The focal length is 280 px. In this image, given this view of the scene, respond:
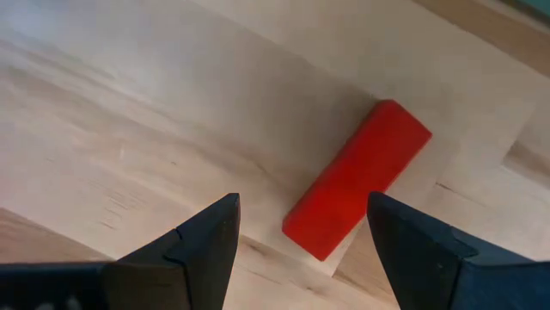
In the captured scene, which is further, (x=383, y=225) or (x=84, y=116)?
(x=84, y=116)

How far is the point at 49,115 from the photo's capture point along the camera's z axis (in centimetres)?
13.5

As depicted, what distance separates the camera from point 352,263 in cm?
14.7

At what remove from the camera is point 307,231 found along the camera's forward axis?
12.5cm

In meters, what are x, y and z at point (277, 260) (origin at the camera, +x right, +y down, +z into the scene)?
(-0.001, 0.054, 0.147)

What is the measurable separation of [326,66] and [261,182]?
63 millimetres

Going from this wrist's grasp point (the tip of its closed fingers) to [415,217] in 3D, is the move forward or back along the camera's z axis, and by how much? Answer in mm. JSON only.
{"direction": "back", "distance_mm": 29}

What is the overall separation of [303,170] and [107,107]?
100 millimetres

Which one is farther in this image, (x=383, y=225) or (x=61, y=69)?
(x=61, y=69)

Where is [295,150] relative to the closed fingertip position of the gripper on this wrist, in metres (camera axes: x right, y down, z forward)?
(-0.003, -0.022, 0.028)

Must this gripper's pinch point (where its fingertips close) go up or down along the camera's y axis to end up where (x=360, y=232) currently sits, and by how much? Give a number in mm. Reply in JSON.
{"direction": "down", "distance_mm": 20}

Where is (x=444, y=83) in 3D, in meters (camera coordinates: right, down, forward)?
(0.078, -0.035, 0.132)

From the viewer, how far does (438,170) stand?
13.9 centimetres

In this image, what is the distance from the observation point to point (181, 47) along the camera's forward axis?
0.130 m

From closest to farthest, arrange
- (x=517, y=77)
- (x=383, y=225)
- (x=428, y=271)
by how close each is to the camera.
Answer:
(x=428, y=271) → (x=383, y=225) → (x=517, y=77)

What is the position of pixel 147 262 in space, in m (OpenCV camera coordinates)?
(-0.028, 0.022, 0.058)

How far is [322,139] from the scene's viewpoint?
13.6cm

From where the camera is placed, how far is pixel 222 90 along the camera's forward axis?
133mm

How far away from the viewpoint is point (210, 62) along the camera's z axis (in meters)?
0.131

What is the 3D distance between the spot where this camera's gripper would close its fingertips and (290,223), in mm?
21

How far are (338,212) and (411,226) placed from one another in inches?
1.93

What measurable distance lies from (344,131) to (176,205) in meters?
0.092

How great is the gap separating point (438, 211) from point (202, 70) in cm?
13.7

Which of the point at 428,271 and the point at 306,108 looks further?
the point at 306,108

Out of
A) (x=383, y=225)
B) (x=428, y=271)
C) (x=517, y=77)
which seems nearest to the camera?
(x=428, y=271)

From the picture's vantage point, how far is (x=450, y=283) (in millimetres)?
61

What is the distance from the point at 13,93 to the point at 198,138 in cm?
9.2
